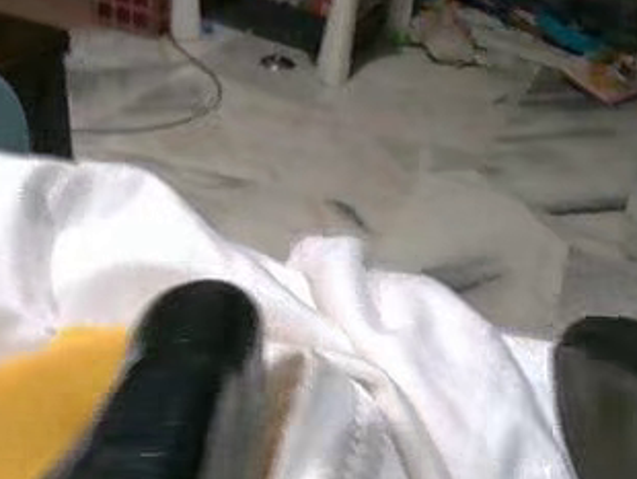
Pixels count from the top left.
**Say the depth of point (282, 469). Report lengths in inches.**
6.2 inches

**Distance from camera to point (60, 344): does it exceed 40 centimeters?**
no

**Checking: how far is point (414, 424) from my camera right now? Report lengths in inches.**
6.8 inches

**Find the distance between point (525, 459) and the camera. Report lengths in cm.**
17.4 centimeters

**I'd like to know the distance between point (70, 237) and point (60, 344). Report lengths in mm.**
66 millimeters

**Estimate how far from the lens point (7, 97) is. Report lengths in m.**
0.377 meters

